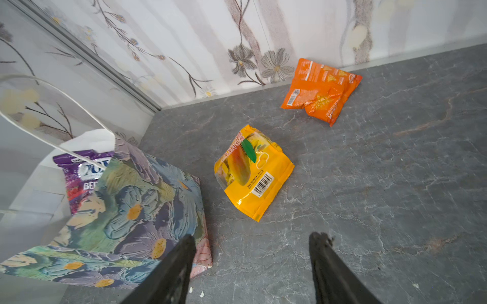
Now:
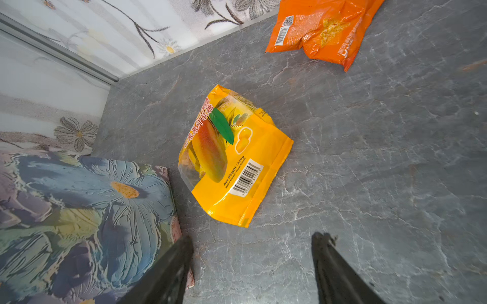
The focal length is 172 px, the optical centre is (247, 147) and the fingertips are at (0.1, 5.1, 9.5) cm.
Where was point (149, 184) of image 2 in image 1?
[190, 184]
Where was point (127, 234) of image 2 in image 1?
[184, 209]
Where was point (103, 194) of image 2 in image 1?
[174, 181]
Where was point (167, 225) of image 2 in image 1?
[201, 215]
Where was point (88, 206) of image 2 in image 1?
[170, 184]
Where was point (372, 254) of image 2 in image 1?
[340, 241]
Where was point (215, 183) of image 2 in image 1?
[241, 185]
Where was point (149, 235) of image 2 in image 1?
[193, 215]
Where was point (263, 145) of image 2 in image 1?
[275, 164]
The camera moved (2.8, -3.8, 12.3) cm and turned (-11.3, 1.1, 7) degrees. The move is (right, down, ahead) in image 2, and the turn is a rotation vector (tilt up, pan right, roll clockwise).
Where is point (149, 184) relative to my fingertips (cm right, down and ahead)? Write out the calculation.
Match in image 1: (190, 184)
Lens distortion: small
Without the rotation = (190, 184) rotated by (11.3, -1.1, -7) degrees = (191, 156)
Disparity in x = 191 - 149 = 42 px
Pixels from centre = 191 - 247 = -56 px
Depth = (focal length × move right - pixels from centre × move ahead) / disparity = (172 × 2.8 - (-56) × 12.3) / 42 = (481.6 - (-688.8)) / 42 = 1170.4 / 42 = 27.9 cm
Right of the camera ≈ -16.1 cm
Down from the camera ≈ 5.5 cm
From the fingertips = (right, down, depth) - fingertips = (-16.1, 5.5, 27.9) - (0.1, 5.1, 9.5) = (-16.2, 0.4, 18.4) cm
Between the fingers? no
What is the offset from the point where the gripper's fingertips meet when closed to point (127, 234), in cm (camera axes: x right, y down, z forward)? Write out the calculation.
Match in image 1: (184, 209)
Lens distortion: small
Without the rotation = (184, 209) rotated by (11.3, -1.1, -7) degrees = (189, 180)
Disparity in x = 189 - 127 = 62 px
Pixels from centre = 189 - 247 = -58 px
Depth = (focal length × move right - pixels from centre × move ahead) / disparity = (172 × 2.8 - (-58) × 12.3) / 62 = (481.6 - (-713.4)) / 62 = 1195 / 62 = 19.3 cm
Right of the camera ≈ -13.5 cm
Down from the camera ≈ 9.2 cm
From the fingertips = (right, down, depth) - fingertips = (-13.5, 9.2, 19.3) - (0.1, 5.1, 9.5) = (-13.6, 4.1, 9.8) cm
Between the fingers? no
